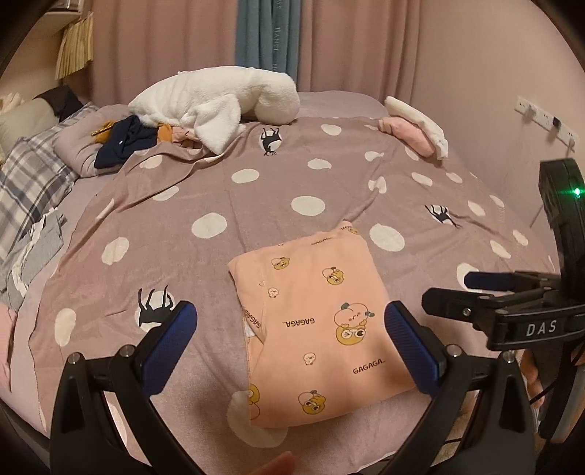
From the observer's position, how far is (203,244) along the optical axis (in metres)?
0.347

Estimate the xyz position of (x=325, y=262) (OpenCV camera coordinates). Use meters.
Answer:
(0.042, 0.030, 0.285)

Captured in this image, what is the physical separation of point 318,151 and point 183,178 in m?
0.382

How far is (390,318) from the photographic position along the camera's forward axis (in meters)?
0.103

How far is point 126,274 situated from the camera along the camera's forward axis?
0.942 ft

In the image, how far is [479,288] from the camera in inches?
6.53

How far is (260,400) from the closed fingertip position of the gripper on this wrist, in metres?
0.122

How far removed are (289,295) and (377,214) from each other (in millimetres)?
272

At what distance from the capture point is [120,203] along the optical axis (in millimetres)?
407

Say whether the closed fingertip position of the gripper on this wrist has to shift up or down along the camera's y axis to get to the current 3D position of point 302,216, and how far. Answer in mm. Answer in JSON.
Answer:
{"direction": "up", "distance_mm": 77}

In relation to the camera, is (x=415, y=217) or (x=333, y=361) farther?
(x=415, y=217)

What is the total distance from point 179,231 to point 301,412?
0.342 m

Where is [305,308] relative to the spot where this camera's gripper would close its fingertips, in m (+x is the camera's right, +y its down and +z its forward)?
(0.014, 0.041, 0.109)

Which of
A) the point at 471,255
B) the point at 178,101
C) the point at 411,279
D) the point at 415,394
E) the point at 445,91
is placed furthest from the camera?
the point at 445,91

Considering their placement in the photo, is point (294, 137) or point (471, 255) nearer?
point (471, 255)

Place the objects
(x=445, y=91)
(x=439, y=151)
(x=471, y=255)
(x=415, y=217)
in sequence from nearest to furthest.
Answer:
(x=471, y=255) → (x=415, y=217) → (x=439, y=151) → (x=445, y=91)

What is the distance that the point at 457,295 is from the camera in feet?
0.351

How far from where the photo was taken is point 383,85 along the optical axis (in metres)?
1.257

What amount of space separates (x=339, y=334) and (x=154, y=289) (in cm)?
25.5

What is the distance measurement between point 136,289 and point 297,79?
1.397m

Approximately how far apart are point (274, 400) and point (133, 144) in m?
0.762

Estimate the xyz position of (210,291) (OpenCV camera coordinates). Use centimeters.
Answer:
(-11.1, 7.0, 28.0)

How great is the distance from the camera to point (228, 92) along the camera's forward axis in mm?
527

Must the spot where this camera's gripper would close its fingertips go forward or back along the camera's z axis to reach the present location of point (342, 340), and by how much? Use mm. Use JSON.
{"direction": "forward", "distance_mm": 83}

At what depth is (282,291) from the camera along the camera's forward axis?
253 millimetres

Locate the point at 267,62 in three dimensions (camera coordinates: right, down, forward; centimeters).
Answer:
(-15.5, -104.8, 102.1)
